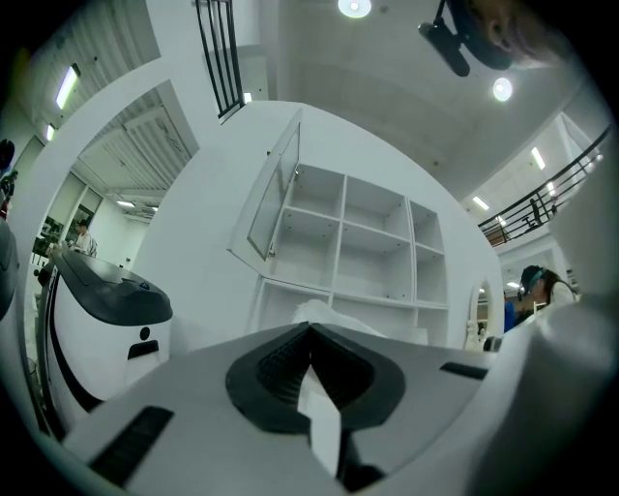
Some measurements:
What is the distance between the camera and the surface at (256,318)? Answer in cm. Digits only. 51.5
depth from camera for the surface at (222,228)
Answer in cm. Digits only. 87.1
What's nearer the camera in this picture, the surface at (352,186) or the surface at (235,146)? surface at (352,186)
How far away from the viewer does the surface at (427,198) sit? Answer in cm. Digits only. 121.0
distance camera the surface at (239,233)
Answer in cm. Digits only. 27.3
